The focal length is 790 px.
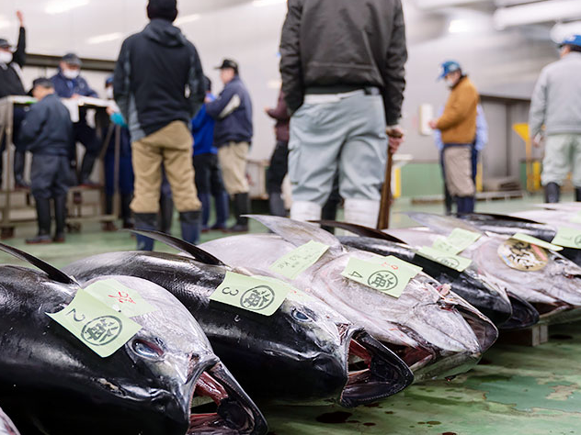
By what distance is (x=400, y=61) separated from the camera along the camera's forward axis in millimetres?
4191

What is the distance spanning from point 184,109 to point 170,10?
0.69 m

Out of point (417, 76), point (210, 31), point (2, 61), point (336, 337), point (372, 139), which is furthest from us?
point (417, 76)

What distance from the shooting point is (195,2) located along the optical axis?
13.2 meters

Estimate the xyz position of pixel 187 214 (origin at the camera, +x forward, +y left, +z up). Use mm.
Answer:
(5553, 726, 23)

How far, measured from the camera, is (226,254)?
7.92ft

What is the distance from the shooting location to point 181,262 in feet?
6.55

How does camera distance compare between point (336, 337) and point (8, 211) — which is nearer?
point (336, 337)

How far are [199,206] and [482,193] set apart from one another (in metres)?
13.0

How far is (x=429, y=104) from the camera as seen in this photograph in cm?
1802

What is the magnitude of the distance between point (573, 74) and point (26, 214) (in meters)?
6.28

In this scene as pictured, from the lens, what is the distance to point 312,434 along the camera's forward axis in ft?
6.89

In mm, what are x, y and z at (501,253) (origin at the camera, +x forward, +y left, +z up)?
(2809, -723, -124)

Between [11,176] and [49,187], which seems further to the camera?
[11,176]

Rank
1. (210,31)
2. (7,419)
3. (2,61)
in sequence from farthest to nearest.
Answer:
1. (210,31)
2. (2,61)
3. (7,419)

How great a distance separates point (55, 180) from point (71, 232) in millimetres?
1367

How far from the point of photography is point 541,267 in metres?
2.72

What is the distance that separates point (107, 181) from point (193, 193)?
4289mm

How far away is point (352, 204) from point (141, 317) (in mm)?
2639

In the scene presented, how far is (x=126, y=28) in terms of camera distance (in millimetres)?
12128

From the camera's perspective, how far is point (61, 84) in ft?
31.4

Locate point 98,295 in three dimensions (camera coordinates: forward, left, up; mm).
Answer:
(1543, 379, -156)

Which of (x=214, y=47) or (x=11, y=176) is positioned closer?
(x=11, y=176)
